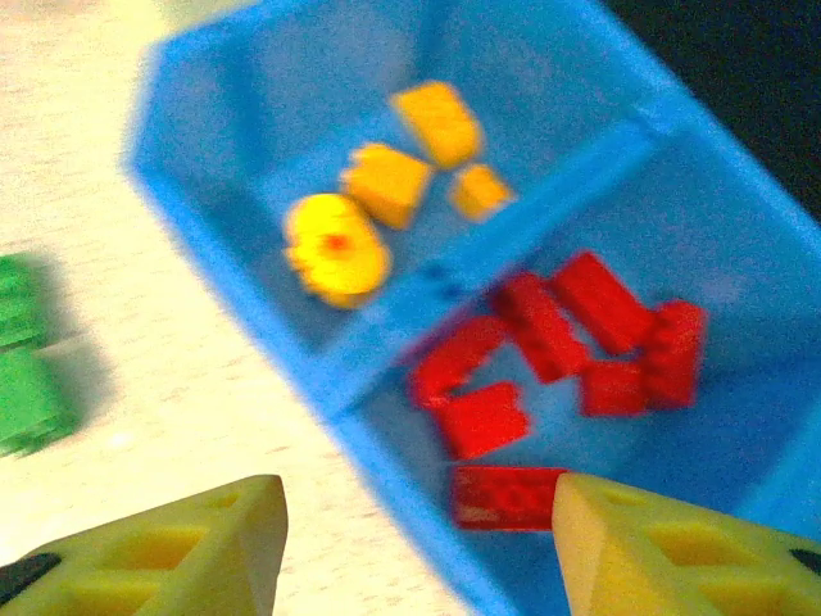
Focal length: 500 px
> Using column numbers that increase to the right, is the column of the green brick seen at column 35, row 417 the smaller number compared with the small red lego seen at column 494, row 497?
Yes.
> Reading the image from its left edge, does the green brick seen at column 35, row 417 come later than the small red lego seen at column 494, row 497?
No.
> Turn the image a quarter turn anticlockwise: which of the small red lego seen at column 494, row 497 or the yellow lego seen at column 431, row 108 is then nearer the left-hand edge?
The yellow lego.
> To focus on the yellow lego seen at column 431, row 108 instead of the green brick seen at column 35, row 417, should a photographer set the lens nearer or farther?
Farther.
